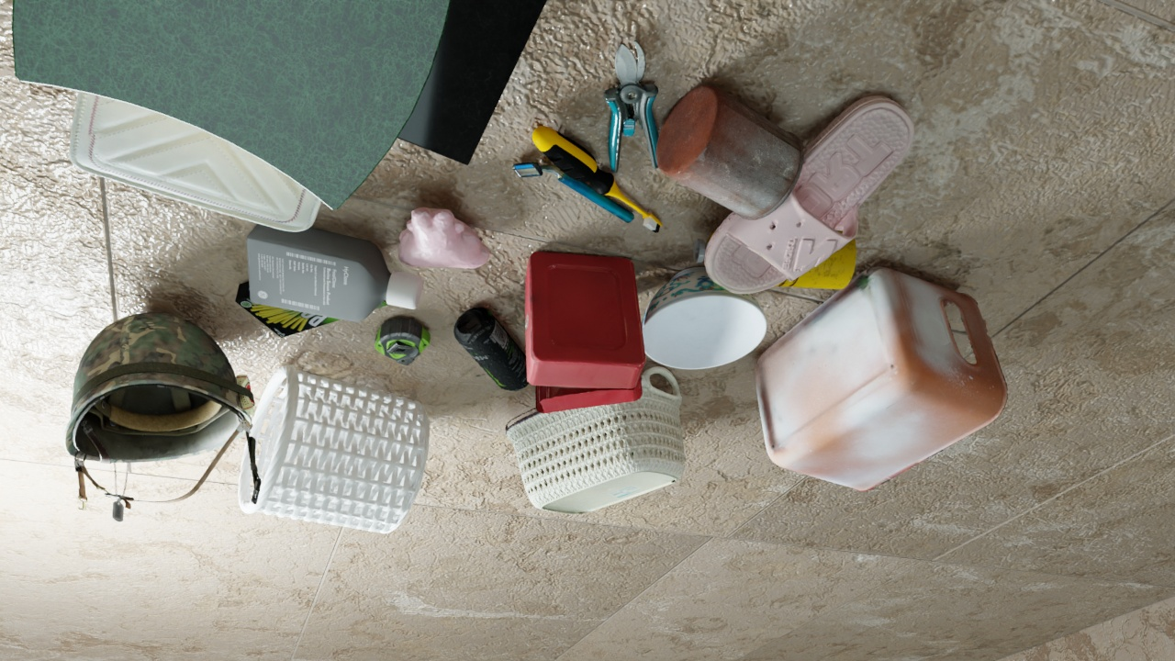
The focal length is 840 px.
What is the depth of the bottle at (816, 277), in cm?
90.7
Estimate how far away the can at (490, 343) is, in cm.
104.7
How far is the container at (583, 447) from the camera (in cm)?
117.2
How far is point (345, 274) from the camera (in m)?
0.860
